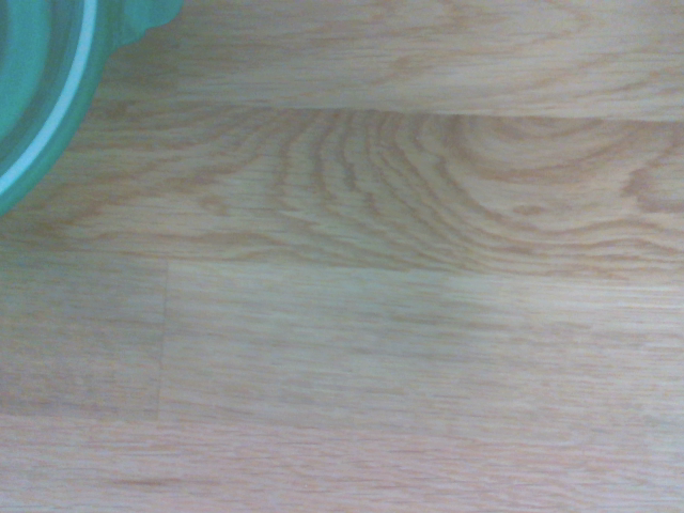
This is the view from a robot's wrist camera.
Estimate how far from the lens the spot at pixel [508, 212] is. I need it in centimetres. 19.7 centimetres
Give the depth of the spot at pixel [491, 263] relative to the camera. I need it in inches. 7.7 inches
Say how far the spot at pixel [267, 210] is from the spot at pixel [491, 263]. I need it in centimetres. 7.0 centimetres
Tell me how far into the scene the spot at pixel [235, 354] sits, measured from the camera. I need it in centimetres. 19.6 centimetres
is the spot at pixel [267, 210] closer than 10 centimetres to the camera No
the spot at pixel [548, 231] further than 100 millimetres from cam Yes
